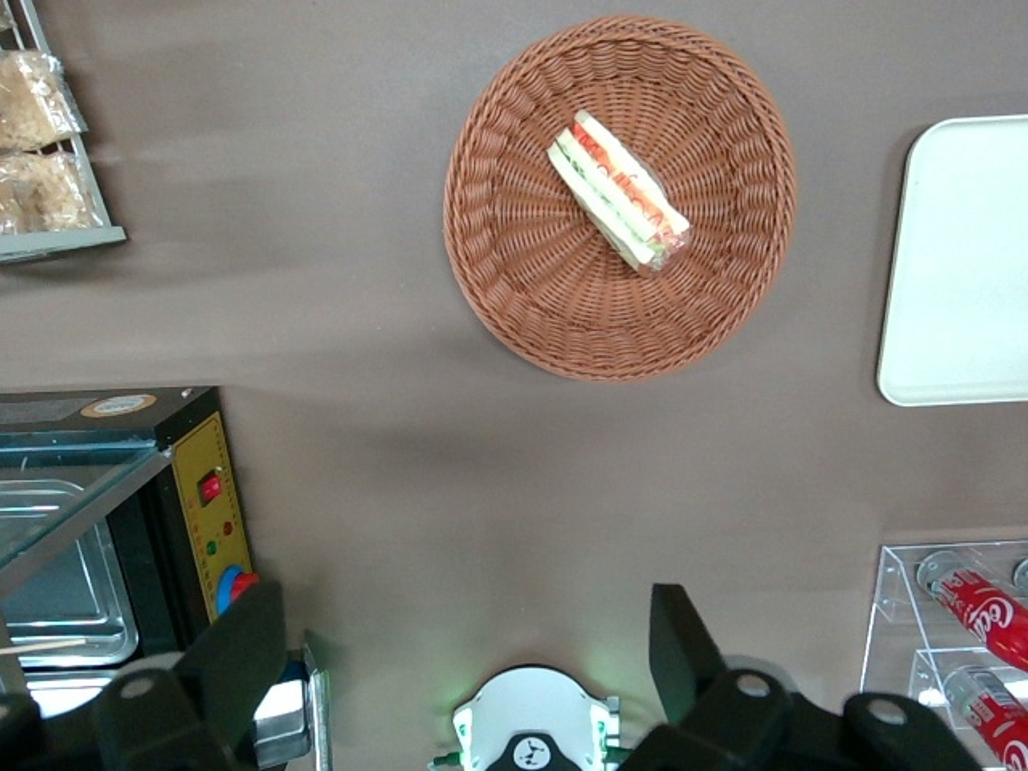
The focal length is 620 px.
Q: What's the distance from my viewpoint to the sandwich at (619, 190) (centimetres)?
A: 47 cm
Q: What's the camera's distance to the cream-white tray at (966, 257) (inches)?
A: 23 in
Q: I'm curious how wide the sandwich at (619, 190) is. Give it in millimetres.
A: 53 mm
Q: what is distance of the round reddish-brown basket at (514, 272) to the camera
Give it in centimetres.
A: 58 cm
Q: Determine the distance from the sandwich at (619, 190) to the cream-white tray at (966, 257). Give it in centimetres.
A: 36 cm
